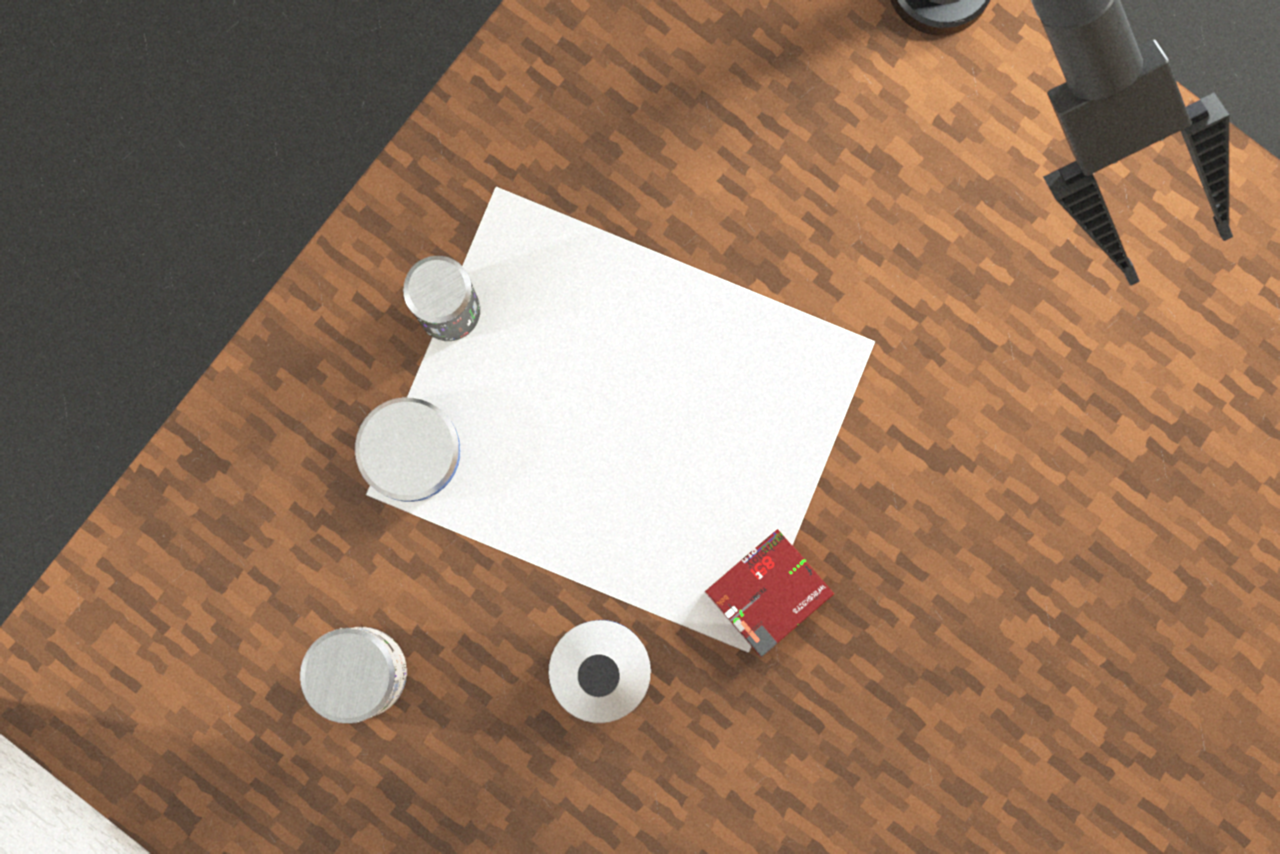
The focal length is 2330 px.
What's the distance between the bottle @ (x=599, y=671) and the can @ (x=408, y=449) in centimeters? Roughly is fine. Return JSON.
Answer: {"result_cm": 36}
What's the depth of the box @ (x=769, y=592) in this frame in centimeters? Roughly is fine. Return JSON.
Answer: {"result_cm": 191}
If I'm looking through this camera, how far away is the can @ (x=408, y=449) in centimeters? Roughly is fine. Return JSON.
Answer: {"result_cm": 191}
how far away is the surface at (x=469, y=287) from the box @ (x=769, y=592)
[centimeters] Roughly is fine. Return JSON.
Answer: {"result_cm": 35}
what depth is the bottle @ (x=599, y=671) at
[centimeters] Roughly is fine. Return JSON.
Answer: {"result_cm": 163}
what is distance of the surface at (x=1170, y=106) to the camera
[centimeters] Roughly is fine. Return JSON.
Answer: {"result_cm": 154}
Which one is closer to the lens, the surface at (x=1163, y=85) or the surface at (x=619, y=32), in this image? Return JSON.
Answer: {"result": "surface at (x=1163, y=85)"}
